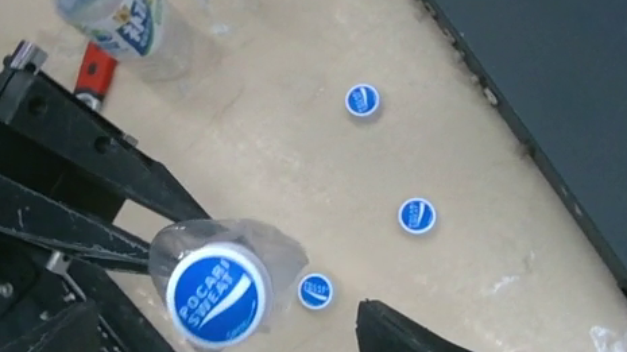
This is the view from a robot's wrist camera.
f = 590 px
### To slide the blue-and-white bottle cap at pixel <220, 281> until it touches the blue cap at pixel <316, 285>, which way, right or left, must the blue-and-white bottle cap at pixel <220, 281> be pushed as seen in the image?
Right.

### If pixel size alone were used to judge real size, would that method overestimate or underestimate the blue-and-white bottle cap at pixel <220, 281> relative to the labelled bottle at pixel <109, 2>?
Overestimate.

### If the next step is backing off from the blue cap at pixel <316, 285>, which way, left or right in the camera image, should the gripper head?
Left.

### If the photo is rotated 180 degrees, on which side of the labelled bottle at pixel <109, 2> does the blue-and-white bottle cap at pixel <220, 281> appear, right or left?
Left.

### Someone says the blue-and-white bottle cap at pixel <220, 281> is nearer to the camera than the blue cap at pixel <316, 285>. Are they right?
Yes.

